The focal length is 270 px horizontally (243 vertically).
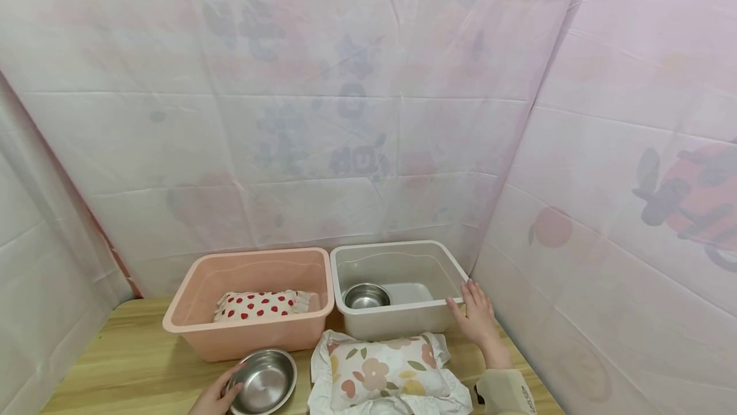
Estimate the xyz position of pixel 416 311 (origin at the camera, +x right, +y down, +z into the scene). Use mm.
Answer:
(130, 277, 642)

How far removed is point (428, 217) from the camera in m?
0.76

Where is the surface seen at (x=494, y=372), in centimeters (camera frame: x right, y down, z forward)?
(21.8, 30.1, 44.0)

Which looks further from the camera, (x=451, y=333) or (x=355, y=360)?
(x=451, y=333)

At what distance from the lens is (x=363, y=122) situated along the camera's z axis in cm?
56.7

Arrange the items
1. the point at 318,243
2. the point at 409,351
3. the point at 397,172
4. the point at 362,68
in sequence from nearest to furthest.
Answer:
1. the point at 362,68
2. the point at 409,351
3. the point at 397,172
4. the point at 318,243

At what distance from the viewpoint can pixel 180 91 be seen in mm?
468

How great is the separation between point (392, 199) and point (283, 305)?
407 mm

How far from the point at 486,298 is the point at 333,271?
350 mm

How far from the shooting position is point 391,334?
2.105 ft

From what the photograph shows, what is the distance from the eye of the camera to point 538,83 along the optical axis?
0.57 m

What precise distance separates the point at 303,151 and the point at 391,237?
369 millimetres

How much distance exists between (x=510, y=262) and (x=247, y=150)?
2.315 feet

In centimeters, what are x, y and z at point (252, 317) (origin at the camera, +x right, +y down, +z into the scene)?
(-25.9, 28.7, 62.7)

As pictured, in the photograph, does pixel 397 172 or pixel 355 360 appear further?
pixel 397 172

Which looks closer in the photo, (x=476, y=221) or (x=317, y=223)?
(x=317, y=223)

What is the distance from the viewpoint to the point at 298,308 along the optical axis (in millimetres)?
687

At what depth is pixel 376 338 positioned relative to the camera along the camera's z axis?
2.054ft

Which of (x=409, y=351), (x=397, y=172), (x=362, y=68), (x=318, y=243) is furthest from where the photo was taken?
(x=318, y=243)

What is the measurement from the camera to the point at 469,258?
83.2 cm

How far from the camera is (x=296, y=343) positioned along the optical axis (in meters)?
0.61

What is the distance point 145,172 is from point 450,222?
742 mm

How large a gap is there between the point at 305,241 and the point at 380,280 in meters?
0.37
